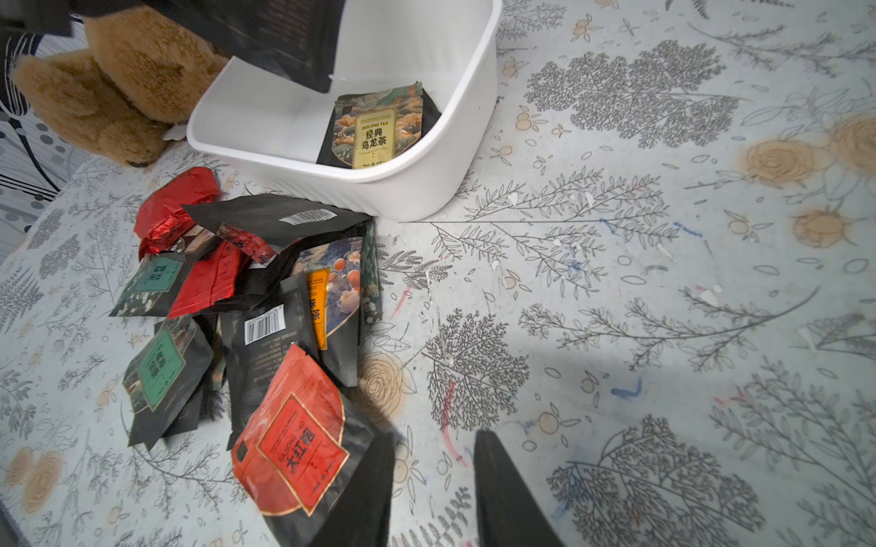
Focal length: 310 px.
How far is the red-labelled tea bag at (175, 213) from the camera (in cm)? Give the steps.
Physical size ≈ 4.7 cm
Opposite edges: (155, 191), (189, 228)
Apparent size = √((189 − 155)² + (228 − 191)²) = 50 px
Distance from the camera = focal length × physical size / apparent size = 310 × 4.7 / 50 = 29.1 cm
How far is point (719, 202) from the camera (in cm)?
16.5
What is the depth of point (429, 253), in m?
0.209
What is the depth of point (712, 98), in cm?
18.8
